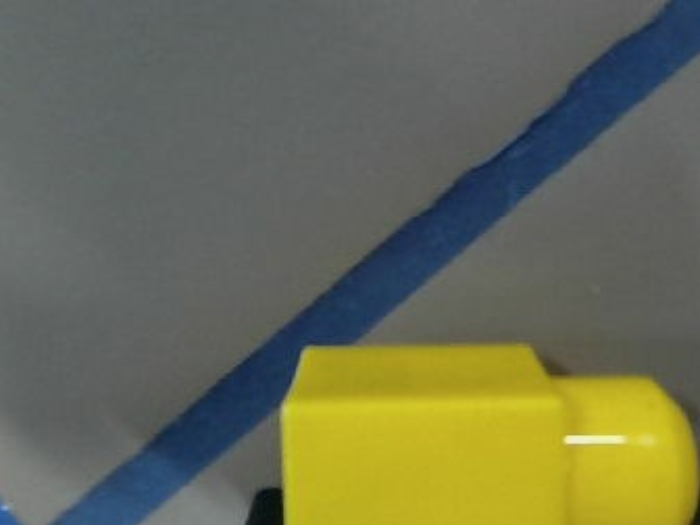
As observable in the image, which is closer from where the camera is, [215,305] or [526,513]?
[526,513]

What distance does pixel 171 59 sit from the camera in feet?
0.534

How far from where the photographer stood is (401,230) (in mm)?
164

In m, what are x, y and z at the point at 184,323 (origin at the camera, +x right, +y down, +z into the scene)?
(-0.028, 0.010, 0.171)

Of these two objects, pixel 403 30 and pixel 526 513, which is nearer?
pixel 526 513

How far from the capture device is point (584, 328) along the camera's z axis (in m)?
0.165

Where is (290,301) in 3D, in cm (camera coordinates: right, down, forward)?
(-1.0, 0.7, 16.8)

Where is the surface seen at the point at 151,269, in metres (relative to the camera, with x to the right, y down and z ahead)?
(-0.034, 0.001, 0.170)

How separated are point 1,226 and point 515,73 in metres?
0.092

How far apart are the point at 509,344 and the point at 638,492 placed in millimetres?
35

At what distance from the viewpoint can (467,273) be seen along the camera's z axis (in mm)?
165

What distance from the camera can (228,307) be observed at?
170 mm

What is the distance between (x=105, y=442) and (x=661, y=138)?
0.110 metres

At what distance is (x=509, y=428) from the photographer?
135 millimetres

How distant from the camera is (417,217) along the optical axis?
16.4 centimetres

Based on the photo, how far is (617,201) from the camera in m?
0.161

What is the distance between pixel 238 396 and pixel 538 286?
0.055m

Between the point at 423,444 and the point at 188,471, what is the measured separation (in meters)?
0.056

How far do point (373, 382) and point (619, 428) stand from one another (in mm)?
37

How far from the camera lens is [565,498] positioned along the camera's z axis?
0.137 metres

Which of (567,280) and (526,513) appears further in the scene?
(567,280)
